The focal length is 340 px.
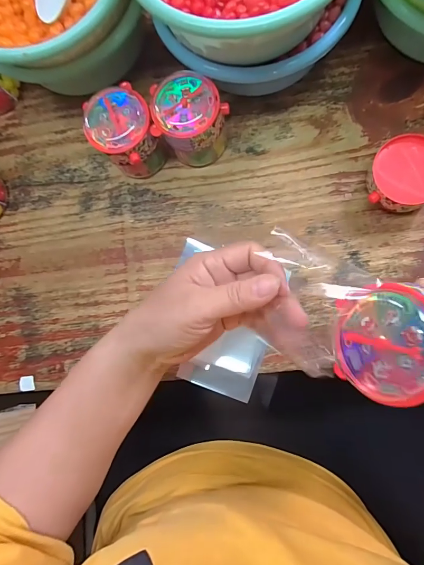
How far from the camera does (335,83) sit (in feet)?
1.154

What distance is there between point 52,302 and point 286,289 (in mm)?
285

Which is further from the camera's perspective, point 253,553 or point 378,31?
point 378,31

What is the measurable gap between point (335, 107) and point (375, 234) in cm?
14.3

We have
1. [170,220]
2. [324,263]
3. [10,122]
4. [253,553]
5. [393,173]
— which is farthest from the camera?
[10,122]

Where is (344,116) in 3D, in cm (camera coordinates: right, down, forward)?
(14.2, -17.7, 34.7)

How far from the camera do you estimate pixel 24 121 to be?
0.411 meters

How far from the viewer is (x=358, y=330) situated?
19.3 cm

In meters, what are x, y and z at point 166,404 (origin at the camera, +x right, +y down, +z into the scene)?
(-0.065, 0.177, 0.497)

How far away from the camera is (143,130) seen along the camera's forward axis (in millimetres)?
319

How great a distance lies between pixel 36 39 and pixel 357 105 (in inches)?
12.38

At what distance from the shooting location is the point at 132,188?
0.386 metres

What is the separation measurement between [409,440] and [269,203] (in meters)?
0.298

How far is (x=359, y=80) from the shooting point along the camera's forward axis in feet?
1.139

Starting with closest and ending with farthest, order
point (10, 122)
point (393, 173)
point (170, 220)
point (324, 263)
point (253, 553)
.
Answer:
point (253, 553)
point (393, 173)
point (324, 263)
point (170, 220)
point (10, 122)

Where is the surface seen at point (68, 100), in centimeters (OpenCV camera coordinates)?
(-16.8, -21.6, 40.8)

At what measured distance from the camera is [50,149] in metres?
0.405

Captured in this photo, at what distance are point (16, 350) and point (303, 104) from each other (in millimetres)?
417

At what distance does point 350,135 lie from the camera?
1.131ft

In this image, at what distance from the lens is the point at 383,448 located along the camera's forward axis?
36.3cm

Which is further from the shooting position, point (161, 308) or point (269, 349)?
point (269, 349)

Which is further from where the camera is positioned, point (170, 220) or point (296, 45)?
point (170, 220)

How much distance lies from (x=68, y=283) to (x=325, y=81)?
1.180 ft
